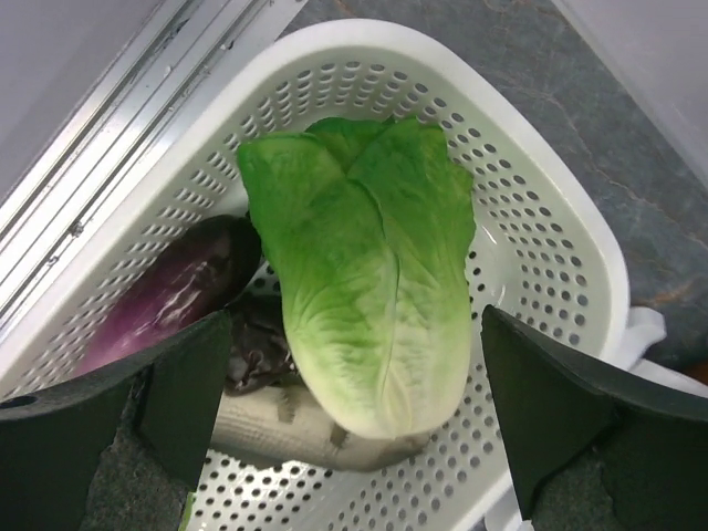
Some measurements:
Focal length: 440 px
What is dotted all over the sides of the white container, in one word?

Holes

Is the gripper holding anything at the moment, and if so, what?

No, its jaws are open and it isn't holding anything.

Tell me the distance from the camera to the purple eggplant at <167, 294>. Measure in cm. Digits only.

22.9

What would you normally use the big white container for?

It is normally used for holding, rinsing or draining food such as vegetables.

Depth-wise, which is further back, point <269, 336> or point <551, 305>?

point <551, 305>

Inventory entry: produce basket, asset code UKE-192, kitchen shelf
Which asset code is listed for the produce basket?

UKE-192

